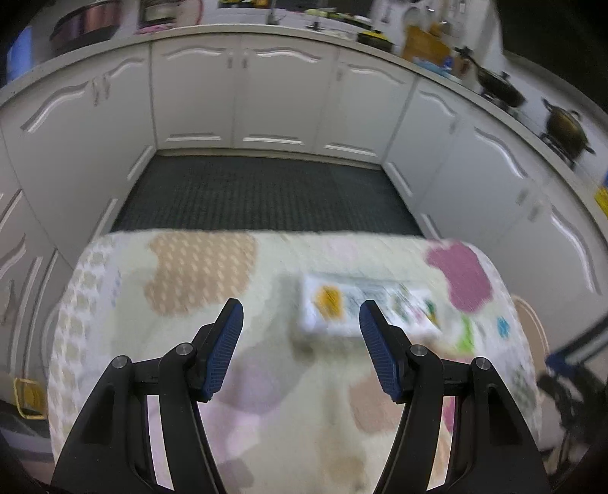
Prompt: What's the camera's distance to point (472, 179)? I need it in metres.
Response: 0.702m.

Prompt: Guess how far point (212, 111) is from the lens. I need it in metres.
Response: 0.988m.

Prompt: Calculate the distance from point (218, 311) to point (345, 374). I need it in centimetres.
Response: 11.5cm.

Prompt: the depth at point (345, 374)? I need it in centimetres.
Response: 16.5cm.

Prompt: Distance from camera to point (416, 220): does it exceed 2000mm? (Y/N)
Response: N.

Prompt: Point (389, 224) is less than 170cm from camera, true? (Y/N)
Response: Y.

